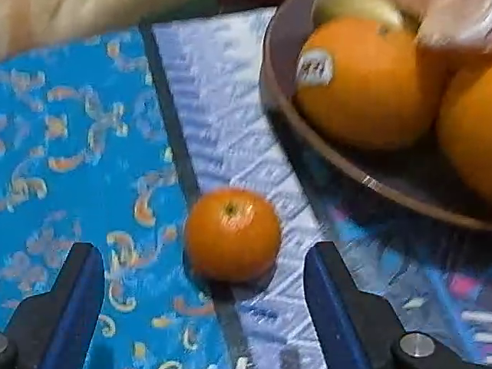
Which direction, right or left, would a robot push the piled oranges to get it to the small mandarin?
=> Left.
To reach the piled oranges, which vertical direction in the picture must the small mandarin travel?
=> Up.
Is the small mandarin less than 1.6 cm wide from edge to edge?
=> No.
